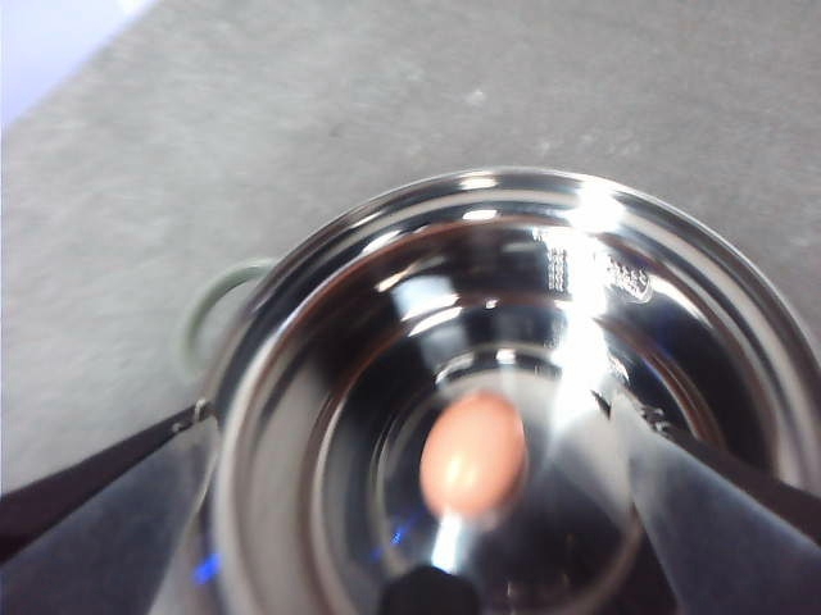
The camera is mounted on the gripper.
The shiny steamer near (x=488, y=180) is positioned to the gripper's right.
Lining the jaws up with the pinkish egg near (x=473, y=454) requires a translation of 2.3 cm to the right and 7.7 cm down.
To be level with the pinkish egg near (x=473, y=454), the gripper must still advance 9.3 cm.
